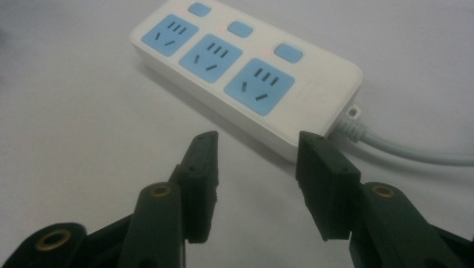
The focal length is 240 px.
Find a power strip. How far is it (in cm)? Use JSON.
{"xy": [275, 84], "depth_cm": 15.3}
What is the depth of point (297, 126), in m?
0.139
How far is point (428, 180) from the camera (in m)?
0.147
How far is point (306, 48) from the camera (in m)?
0.163
